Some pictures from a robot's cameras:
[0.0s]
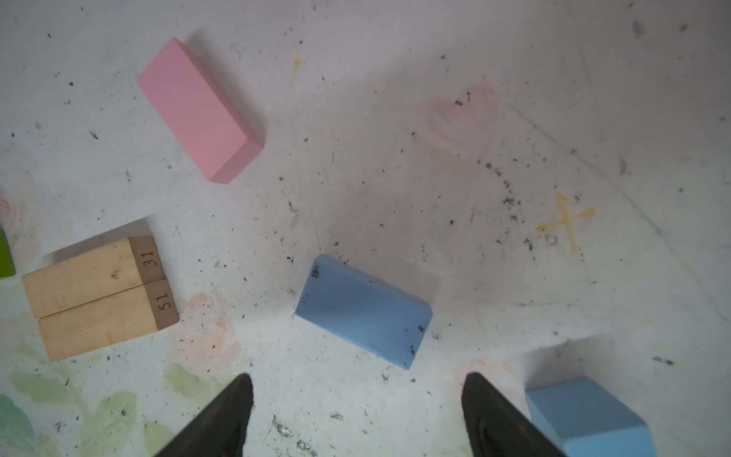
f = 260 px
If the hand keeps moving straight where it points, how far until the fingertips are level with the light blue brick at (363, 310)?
32 millimetres
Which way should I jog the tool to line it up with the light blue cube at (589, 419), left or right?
right
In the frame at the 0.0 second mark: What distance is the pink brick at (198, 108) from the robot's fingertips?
138 millimetres
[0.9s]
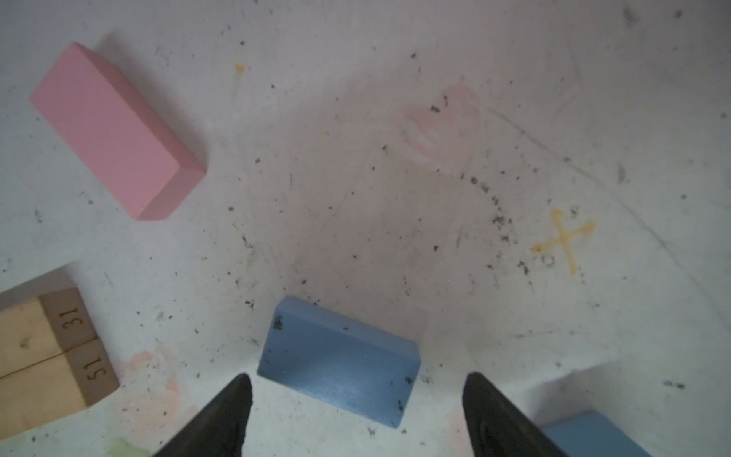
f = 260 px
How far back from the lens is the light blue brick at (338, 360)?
100 millimetres
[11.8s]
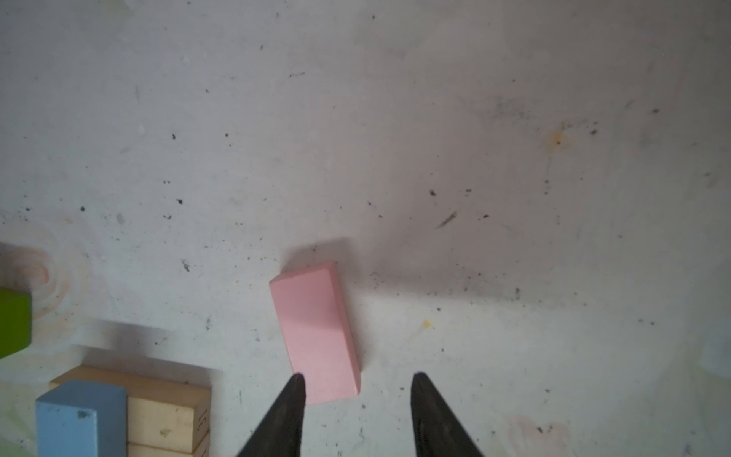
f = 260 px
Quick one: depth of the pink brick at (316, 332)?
118 millimetres
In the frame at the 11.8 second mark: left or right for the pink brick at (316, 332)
left
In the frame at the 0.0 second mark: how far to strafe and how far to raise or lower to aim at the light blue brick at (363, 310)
4 millimetres right, then 7 millimetres up
